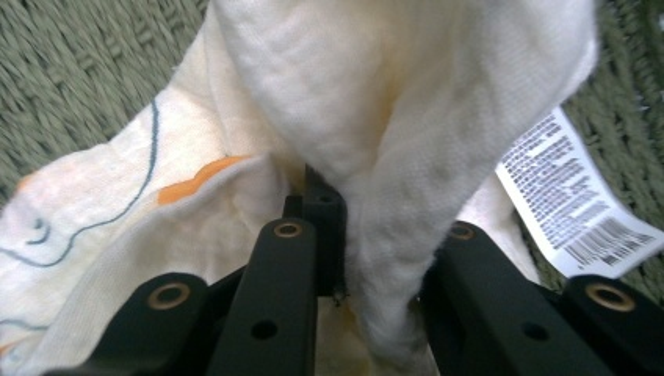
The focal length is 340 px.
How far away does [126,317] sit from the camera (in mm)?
55

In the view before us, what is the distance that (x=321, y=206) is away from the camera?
3.39 inches

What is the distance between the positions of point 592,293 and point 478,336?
2.4 cm

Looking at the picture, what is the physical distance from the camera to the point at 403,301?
0.08 m

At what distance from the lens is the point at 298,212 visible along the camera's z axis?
0.10m

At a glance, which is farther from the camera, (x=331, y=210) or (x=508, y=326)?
(x=331, y=210)

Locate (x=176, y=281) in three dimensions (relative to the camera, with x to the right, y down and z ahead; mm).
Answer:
(-29, 18, 64)

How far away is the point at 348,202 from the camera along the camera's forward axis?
3.60 inches

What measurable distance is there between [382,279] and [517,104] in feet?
0.15

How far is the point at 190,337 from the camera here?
0.05 metres

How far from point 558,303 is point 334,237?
0.05 m

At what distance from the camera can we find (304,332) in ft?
0.17

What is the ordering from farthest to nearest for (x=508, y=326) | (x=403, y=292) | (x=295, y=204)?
(x=295, y=204) → (x=403, y=292) → (x=508, y=326)

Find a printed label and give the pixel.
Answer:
(572, 212)

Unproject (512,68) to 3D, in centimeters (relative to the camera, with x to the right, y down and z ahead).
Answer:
(3.0, -1.9, 5.4)

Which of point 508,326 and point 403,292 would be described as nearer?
point 508,326

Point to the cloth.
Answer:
(392, 101)

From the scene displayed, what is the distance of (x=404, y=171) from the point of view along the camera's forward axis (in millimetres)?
67
